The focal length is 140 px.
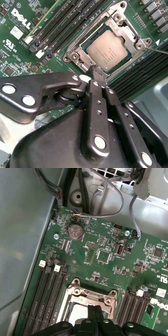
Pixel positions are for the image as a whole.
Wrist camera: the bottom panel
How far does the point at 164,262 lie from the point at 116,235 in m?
0.080

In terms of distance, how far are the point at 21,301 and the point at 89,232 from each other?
0.445ft

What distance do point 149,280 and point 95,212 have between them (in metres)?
0.129

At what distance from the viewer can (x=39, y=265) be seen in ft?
0.588

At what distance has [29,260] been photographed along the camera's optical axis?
0.181m

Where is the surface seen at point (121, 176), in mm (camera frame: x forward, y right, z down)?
(184, 51, -100)

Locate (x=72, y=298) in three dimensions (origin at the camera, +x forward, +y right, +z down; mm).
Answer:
(191, -16, 64)

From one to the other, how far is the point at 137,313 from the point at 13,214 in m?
0.194

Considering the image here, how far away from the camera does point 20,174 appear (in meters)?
0.106

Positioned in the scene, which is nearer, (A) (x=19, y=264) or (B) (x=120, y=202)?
(A) (x=19, y=264)

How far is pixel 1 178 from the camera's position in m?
0.088

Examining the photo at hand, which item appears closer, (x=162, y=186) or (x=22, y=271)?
(x=162, y=186)

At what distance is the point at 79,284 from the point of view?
19.6 cm

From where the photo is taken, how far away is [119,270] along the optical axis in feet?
0.648

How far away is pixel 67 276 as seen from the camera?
0.649ft

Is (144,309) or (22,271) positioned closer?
(22,271)

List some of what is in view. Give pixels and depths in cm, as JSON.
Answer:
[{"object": "cpu", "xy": [75, 311], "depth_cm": 18.9}]

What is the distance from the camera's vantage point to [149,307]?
185 millimetres
